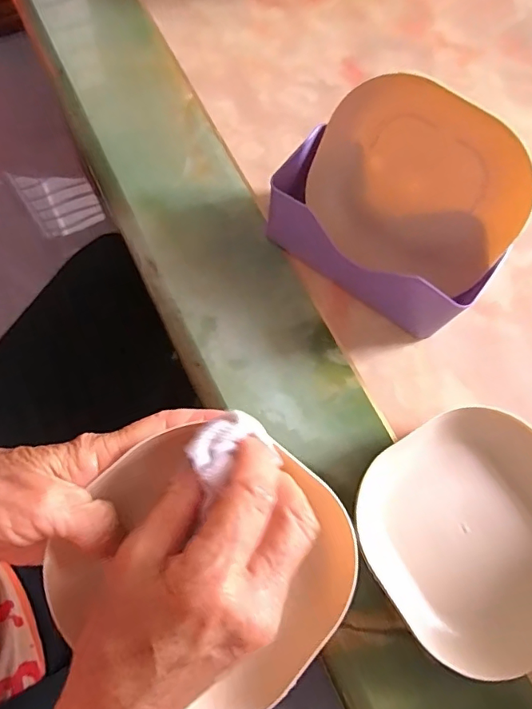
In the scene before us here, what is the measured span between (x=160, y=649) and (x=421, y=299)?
9.33 inches

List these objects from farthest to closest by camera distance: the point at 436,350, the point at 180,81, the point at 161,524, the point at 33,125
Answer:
the point at 33,125 → the point at 180,81 → the point at 436,350 → the point at 161,524

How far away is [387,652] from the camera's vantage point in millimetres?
285

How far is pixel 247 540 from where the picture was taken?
0.190 meters

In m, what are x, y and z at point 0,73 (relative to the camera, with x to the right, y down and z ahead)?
(-0.589, -0.619, 1.069)

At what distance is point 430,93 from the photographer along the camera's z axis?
0.277 m

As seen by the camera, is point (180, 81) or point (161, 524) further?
point (180, 81)

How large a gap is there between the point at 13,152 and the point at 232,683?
1272 mm

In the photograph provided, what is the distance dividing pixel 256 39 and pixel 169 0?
0.089 metres

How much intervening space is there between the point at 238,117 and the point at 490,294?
9.54 inches

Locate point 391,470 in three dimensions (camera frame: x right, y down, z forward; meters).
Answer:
(0.073, 0.068, 0.293)

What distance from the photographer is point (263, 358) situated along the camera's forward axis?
340 millimetres

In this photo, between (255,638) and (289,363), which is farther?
(289,363)

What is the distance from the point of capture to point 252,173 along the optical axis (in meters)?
0.393

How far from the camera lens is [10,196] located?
1194 millimetres

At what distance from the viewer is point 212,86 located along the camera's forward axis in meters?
0.412

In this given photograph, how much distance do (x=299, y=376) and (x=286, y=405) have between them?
0.073ft

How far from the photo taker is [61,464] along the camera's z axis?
0.749ft

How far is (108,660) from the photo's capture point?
178 millimetres

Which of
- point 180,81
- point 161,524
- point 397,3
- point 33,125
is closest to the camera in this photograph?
point 161,524

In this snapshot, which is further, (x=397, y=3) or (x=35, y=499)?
(x=397, y=3)

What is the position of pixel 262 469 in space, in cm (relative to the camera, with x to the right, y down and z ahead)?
(-0.2, 4.9, 20.8)
